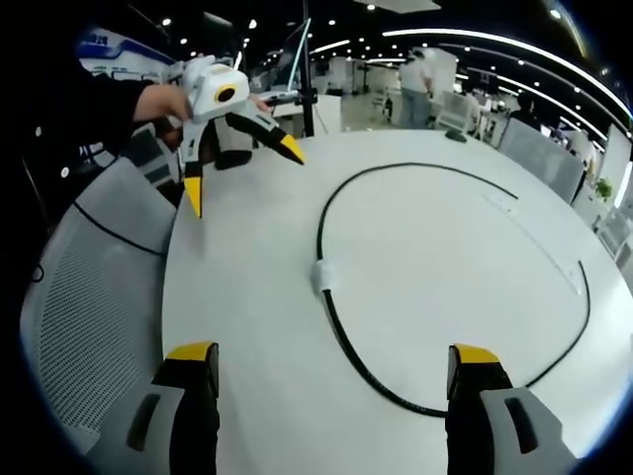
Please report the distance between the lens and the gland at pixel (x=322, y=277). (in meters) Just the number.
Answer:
0.221
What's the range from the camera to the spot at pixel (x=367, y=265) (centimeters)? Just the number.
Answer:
23.4
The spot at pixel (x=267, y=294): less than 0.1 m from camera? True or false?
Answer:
False
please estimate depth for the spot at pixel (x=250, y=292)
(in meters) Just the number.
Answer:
0.212
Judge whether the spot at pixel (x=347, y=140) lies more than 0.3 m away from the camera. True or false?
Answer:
True
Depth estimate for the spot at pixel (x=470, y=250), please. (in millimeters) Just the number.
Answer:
245
